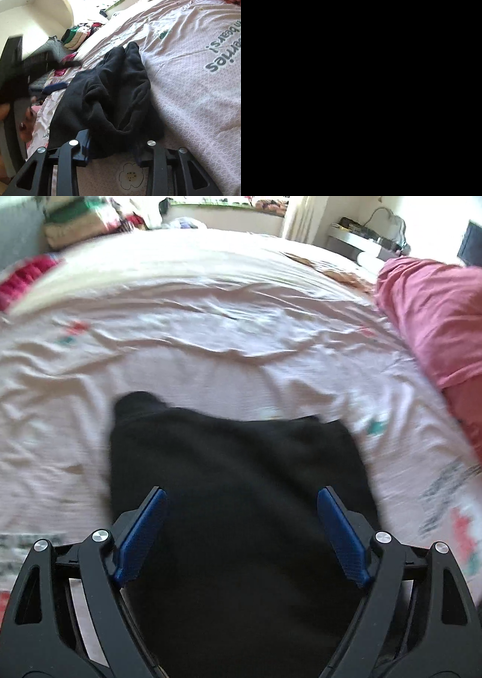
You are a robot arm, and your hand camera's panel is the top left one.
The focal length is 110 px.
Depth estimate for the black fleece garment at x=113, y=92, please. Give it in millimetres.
133 mm, roughly.
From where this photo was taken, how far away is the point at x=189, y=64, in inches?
The camera is 4.8 in from the point at x=189, y=64.
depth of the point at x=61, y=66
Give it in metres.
It's 0.135 m away.
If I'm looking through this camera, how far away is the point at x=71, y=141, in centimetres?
Roughly 7.8 cm.
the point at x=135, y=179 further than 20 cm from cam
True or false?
false
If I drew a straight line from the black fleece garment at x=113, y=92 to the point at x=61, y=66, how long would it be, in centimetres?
Roughly 8.4 cm in a straight line.
